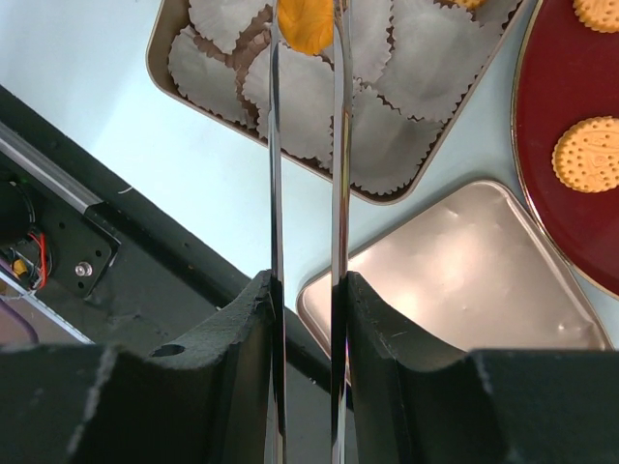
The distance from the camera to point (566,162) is 9.5 in.
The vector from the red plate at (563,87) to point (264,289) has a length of 9.4 in.
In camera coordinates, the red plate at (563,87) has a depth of 9.4 in.
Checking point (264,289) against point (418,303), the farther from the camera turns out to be point (418,303).
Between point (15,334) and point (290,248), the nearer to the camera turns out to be point (290,248).
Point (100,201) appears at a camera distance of 13.3 in.
